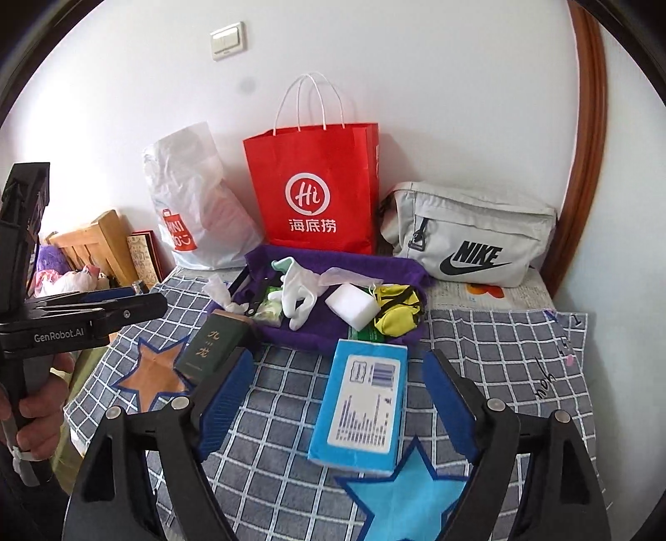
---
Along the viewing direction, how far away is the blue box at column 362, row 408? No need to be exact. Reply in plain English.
253 mm or so.

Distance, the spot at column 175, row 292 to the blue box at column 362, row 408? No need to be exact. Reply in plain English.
Somewhere around 481 mm.

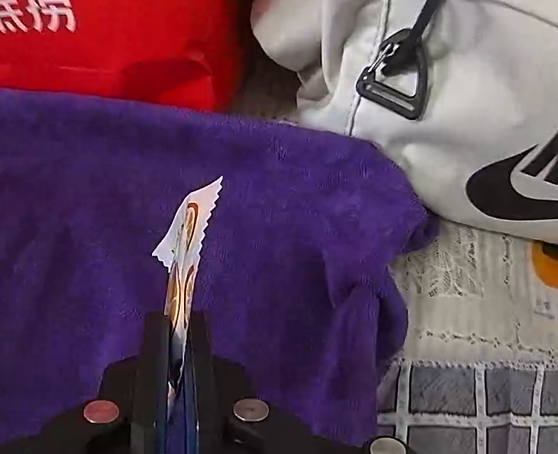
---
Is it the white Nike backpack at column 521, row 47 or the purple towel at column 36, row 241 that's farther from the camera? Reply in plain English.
The purple towel is further.

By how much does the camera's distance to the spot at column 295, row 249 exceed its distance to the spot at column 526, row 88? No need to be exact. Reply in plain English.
I'd say 44 mm.

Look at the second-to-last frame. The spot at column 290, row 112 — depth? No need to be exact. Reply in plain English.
Roughly 454 mm.

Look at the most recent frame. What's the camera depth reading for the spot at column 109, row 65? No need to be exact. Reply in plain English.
Close to 206 mm.

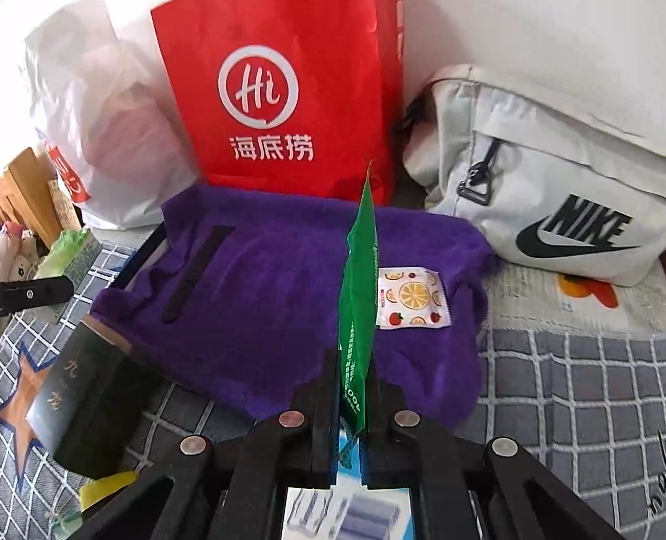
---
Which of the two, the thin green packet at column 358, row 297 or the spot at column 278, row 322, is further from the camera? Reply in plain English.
That's the spot at column 278, row 322.

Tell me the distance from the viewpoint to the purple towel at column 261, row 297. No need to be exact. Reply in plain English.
285 mm, roughly.

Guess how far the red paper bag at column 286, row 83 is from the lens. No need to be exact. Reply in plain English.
It's roughly 242 mm from the lens.

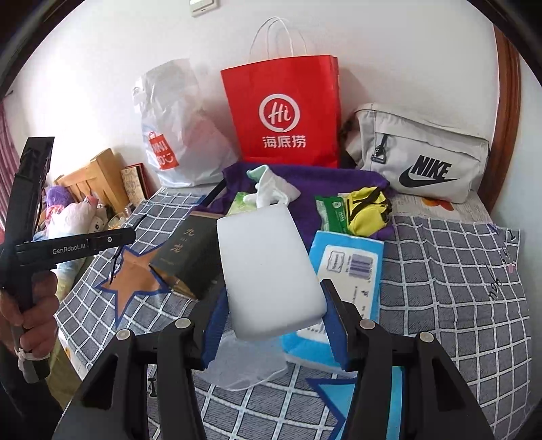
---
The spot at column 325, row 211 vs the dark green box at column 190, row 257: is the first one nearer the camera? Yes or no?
no

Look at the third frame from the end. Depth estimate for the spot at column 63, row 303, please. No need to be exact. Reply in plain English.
It's about 186 mm away.

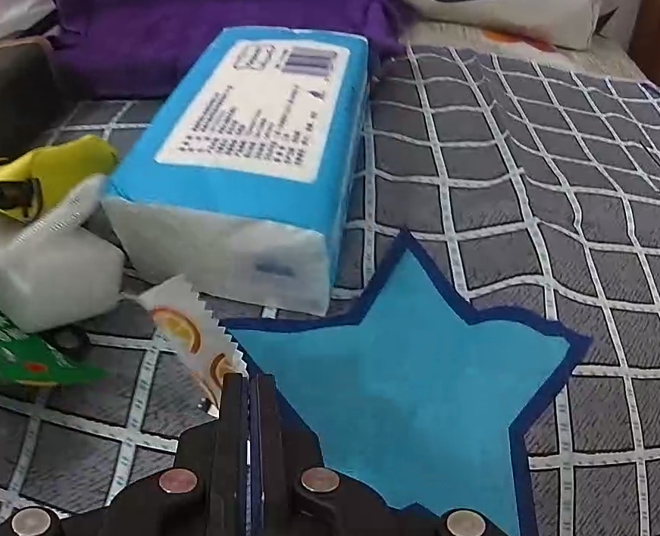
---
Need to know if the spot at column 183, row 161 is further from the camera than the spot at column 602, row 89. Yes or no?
no

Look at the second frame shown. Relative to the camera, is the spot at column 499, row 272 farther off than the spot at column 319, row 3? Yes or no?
yes

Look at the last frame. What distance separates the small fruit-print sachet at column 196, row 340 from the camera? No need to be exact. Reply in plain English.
The small fruit-print sachet at column 196, row 340 sits about 143 mm away.

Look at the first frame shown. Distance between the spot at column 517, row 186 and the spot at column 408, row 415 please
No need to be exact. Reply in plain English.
Straight line: 533 mm.

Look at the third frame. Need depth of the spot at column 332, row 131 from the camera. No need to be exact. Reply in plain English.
About 270 mm from the camera.

